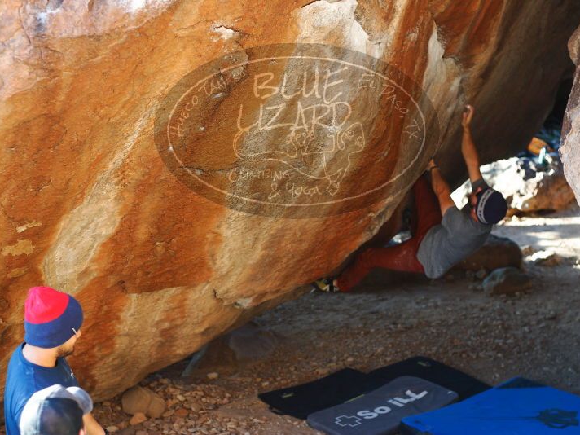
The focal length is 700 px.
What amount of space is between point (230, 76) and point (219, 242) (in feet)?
2.91

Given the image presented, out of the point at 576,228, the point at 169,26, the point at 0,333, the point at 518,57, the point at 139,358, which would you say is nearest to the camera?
the point at 169,26

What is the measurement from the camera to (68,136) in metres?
2.45

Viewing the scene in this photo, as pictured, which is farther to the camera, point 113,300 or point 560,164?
point 560,164

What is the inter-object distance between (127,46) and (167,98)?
265 millimetres

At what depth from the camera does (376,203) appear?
3.74 metres

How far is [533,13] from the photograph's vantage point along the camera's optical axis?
3.93m

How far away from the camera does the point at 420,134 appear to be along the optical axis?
11.7 feet

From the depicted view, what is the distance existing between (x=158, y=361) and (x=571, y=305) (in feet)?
10.9

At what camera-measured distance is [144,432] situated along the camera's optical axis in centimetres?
347

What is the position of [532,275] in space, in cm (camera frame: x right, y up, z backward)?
(215, -52, -620)

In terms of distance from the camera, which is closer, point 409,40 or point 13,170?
point 13,170

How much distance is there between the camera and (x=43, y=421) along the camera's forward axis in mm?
1715

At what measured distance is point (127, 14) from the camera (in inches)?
89.4

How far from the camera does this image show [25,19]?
2171 mm

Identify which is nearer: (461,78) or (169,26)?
(169,26)

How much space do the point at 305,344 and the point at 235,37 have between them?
276 centimetres

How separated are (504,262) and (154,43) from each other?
468cm

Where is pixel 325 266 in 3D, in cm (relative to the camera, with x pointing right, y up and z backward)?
(20, -28, -395)

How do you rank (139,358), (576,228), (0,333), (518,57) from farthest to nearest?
1. (576,228)
2. (518,57)
3. (139,358)
4. (0,333)

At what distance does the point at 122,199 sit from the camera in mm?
2794

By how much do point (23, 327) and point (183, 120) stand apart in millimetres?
1139

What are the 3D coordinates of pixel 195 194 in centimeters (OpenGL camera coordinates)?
(-39, 10, -294)
